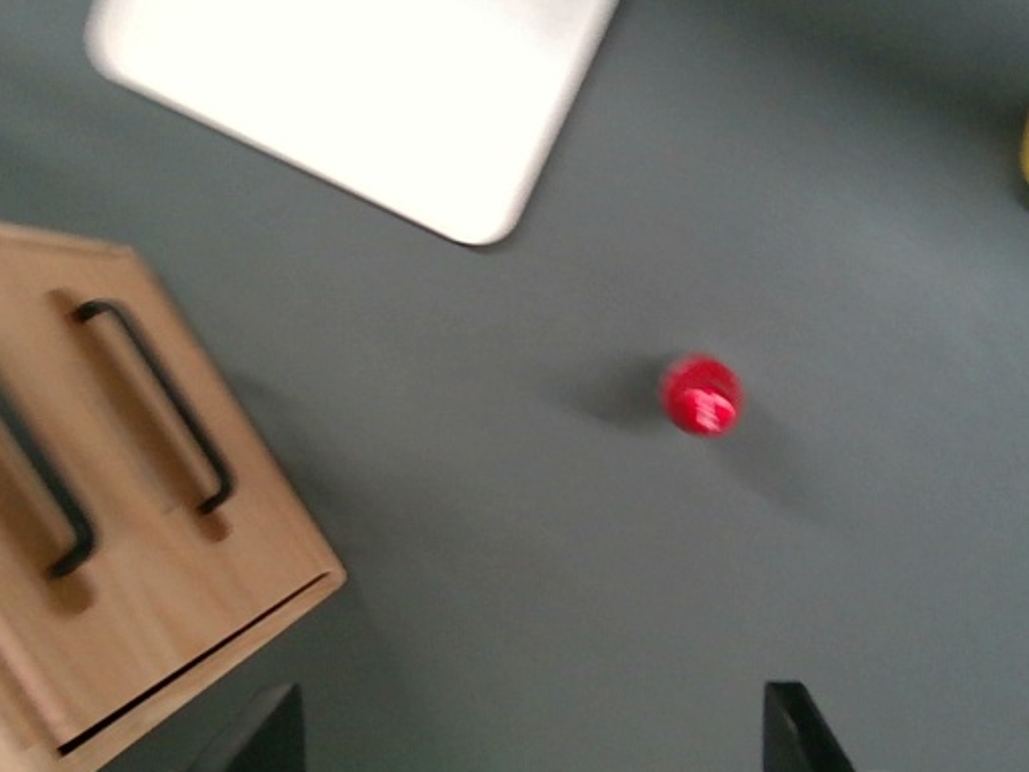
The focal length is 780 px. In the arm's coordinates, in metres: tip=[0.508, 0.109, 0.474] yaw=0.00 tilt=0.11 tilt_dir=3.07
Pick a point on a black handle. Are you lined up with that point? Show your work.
Black handle: at (86, 539)
Where the gripper would land: (630, 420)
Offset right in the picture ~ -0.272 m
Offset up in the picture ~ -0.028 m
Picture right, in the arm's axes = (cos(yaw), sin(yaw)) = (cos(0.00), sin(0.00)) = (1.000, 0.000)
Picture up, in the arm's axes = (-sin(yaw), cos(yaw)) = (0.000, 1.000)
Move = offset right * picture right + offset up * picture up = -0.272 * (1.000, 0.000) + (-0.028) * (0.000, 1.000) = (-0.272, -0.028) m
Target = tip + move = (0.508, 0.109) + (-0.272, -0.028) = (0.236, 0.081) m
Distance to move = sqrt((-0.272)**2 + (-0.028)**2) = 0.273 m
Lined up (within 0.02 m)? 0.273 >= 0.02, so no
